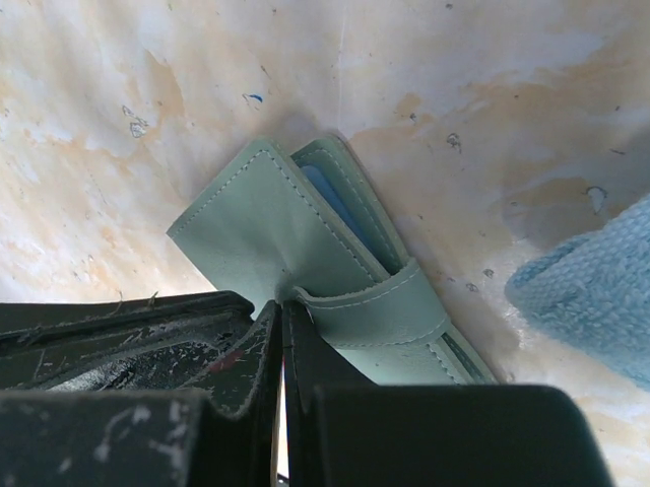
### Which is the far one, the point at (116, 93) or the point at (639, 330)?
the point at (116, 93)

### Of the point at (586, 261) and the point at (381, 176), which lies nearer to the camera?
the point at (586, 261)

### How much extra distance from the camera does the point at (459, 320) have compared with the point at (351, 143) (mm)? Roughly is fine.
20 millimeters

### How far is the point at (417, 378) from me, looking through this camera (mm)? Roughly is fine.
130 millimeters

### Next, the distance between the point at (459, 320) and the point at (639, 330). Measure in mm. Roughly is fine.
60 millimeters

